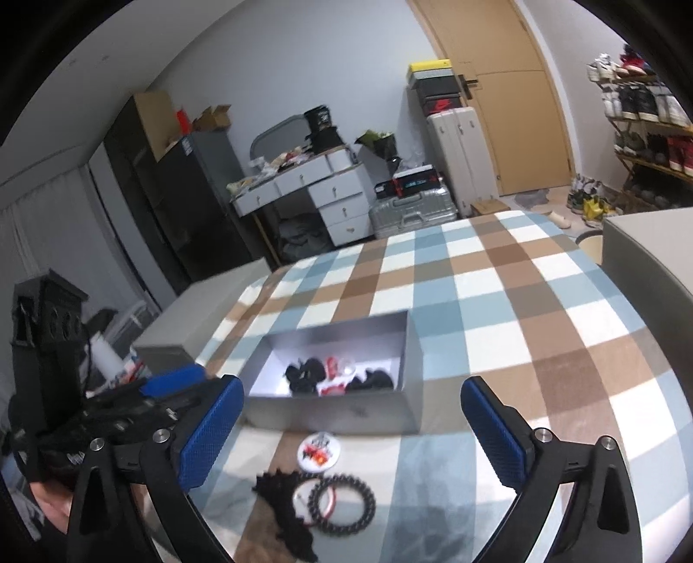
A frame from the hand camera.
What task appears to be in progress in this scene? Small accessories appear to be being sorted into or out of a box.
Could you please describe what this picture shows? The picture shows a gripper with blue pads above a checkered cloth, on which an open grey box and several small accessories lie, in a room with a dresser, a suitcase, a door and a shoe rack.
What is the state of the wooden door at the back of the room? It is shut.
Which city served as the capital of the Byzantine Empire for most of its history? Constantinople served as the capital of the Byzantine Empire for most of its history.
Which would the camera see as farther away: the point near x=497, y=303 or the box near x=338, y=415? The point near x=497, y=303 is the more distant one.
